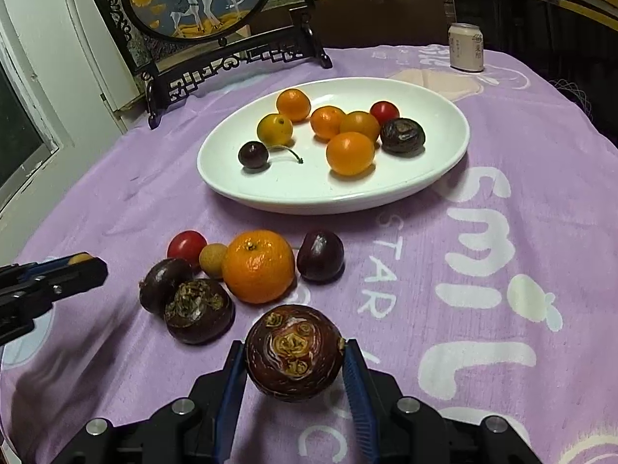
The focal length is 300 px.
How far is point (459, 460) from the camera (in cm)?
6.1
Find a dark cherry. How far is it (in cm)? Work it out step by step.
Location: (320, 255)
Edge pixels: (319, 230), (321, 284)
Size in pixels = sqrt((321 - 319)^2 + (284 - 230)^2) = 54 px
Actual size: about 3.2 cm
Distance = focal length * actual size / size in pixels = 300 * 3.2 / 54 = 17.8 cm
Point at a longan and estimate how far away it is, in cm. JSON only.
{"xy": [212, 259], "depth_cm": 19.7}
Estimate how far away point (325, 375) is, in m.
0.108
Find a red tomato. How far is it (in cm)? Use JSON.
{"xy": [186, 245], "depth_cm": 20.6}
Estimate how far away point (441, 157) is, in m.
0.208
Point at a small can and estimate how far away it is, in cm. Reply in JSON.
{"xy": [466, 48], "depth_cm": 34.8}
